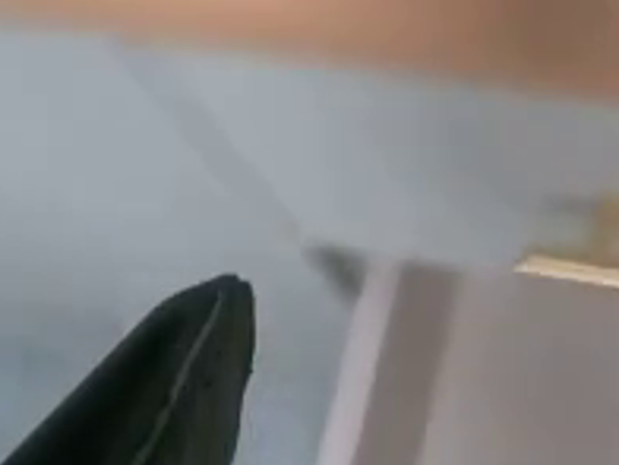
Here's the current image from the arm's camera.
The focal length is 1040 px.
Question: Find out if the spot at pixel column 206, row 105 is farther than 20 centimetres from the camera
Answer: Yes.

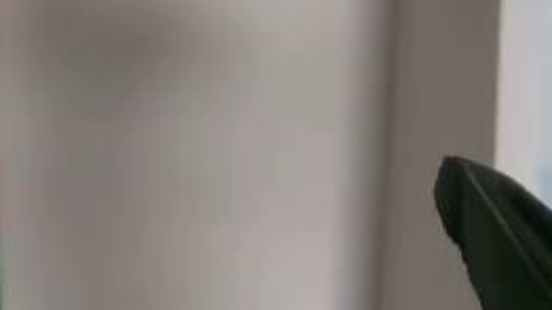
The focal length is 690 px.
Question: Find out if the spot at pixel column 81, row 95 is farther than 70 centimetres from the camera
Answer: No.

